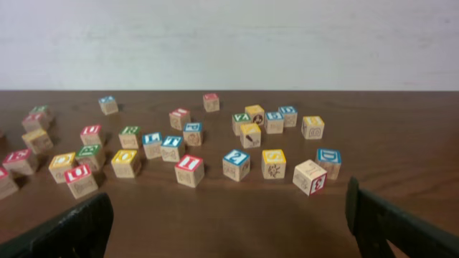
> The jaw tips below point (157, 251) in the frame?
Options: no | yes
no
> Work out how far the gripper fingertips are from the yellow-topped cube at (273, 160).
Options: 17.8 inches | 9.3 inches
9.3 inches
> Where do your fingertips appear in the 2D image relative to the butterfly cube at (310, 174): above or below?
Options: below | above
below
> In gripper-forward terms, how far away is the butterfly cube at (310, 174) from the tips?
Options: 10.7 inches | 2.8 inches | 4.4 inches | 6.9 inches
6.9 inches
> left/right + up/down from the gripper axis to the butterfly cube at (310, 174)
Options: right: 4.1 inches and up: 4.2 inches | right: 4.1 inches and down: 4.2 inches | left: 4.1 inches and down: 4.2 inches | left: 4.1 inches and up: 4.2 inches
right: 4.1 inches and down: 4.2 inches
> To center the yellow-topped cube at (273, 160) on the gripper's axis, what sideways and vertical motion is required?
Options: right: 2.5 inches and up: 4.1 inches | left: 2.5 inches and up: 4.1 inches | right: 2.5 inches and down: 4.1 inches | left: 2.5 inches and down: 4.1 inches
right: 2.5 inches and down: 4.1 inches
